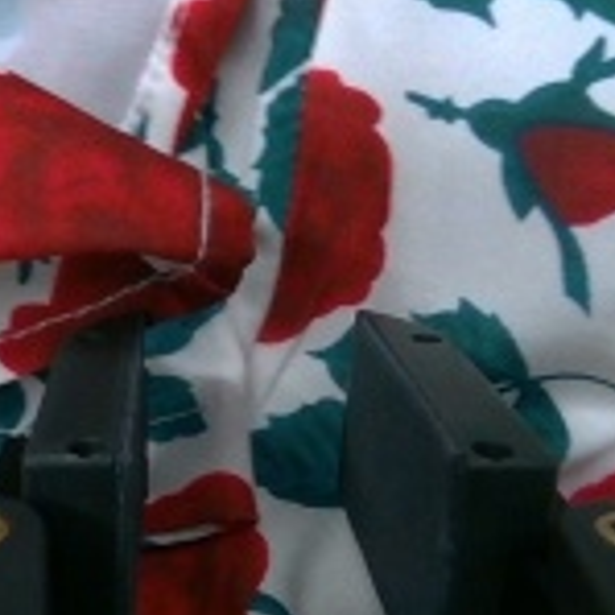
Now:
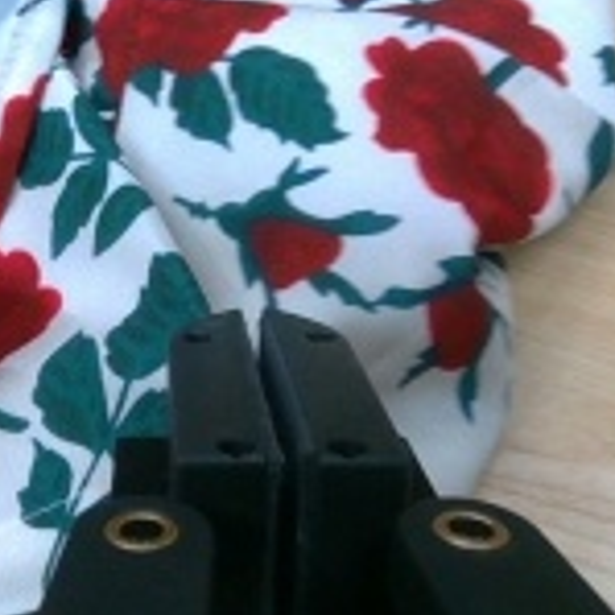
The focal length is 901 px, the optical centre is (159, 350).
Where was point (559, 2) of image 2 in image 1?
out of view
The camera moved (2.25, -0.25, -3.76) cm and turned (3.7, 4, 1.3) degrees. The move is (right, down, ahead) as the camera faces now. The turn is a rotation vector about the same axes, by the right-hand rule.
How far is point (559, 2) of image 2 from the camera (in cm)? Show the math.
Match in image 1: out of view, so can't triangulate
Estimated depth ≈ 16.9 cm
